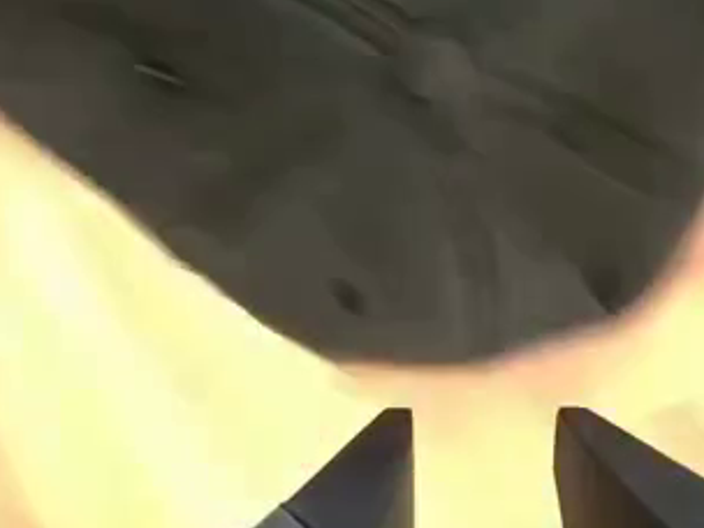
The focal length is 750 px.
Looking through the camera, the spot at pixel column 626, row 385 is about 28.3 centimeters away.
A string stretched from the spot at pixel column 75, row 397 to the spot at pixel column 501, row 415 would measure 19.3 centimeters.
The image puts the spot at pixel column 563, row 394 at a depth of 28.9 centimeters.
